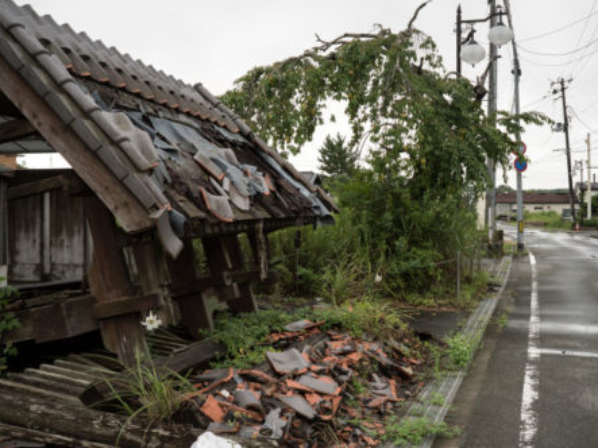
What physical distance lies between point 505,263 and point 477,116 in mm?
10677

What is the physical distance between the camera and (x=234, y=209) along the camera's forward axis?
16.0ft

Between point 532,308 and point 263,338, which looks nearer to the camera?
point 263,338

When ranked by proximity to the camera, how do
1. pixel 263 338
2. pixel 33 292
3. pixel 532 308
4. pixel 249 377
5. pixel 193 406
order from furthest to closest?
pixel 532 308, pixel 33 292, pixel 263 338, pixel 249 377, pixel 193 406

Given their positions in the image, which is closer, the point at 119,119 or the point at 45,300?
the point at 119,119

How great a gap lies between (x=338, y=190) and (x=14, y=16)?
829cm

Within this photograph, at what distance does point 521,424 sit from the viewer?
479 cm

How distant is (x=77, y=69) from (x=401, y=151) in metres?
6.51

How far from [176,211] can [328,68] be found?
25.3 feet

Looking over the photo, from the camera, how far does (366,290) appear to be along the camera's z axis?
31.2 ft

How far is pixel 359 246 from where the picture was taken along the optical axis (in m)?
10.8

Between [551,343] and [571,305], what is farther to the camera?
[571,305]

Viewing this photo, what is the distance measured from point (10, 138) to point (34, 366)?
8.86 ft

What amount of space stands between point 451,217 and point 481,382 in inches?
222

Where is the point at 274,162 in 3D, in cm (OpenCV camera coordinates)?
(-32, -83, 710)

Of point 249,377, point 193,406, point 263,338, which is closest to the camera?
point 193,406

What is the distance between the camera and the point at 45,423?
395cm

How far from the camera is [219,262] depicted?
659cm

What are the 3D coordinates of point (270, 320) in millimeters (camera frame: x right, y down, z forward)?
(-355, 1238, 6635)

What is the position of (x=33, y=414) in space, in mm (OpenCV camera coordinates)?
(-1983, 1433, 3982)

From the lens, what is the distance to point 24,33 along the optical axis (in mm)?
4268

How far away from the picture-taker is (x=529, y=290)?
521 inches

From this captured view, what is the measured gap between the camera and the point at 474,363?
22.5 ft
